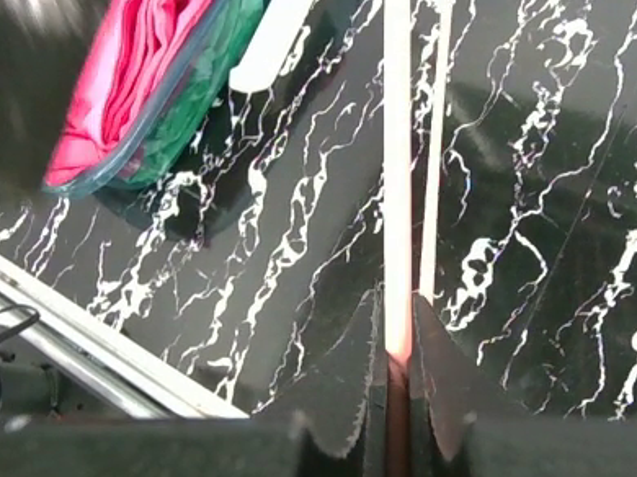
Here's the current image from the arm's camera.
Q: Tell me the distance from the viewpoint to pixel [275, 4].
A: It's about 60.1 cm away.
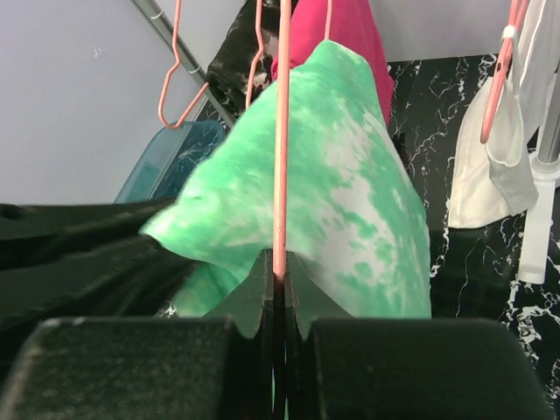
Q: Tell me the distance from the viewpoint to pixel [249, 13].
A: It's about 46.3 cm away.
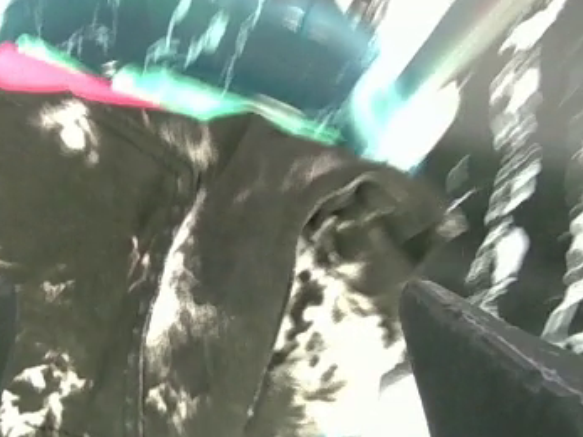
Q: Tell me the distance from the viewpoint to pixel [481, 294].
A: It's about 39.4 cm away.
